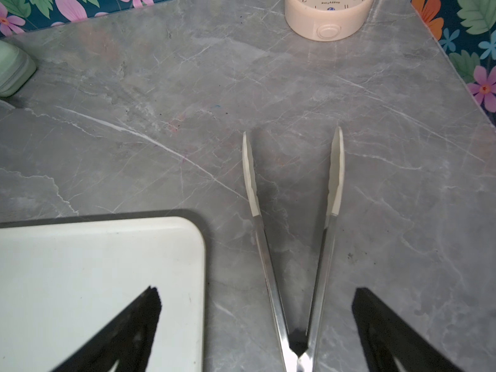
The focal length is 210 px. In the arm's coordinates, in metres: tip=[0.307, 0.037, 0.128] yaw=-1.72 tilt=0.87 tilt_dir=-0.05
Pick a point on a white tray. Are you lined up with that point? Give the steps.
White tray: at (37, 284)
Where the gripper would land if lowered straight down: (267, 285)
Error right in the image ≈ -0.241 m
Error up in the image ≈ 0.002 m
Image right, in the arm's axes = (cos(yaw), sin(yaw)) = (cos(-1.72), sin(-1.72)) = (-0.149, -0.989)
Image up, in the arm's axes = (-sin(yaw), cos(yaw)) = (0.989, -0.149)
Move = error right × image right + error up × image up = -0.241 × (-0.149, -0.989) + 0.002 × (0.989, -0.149) = (0.038, 0.238) m
New position = tip + move = (0.307, 0.037) + (0.038, 0.238) = (0.345, 0.275) m
Length of the move = √(0.038² + 0.238²) = 0.241 m
Lined up (within 0.02 m)? 0.241 ≥ 0.02, so no
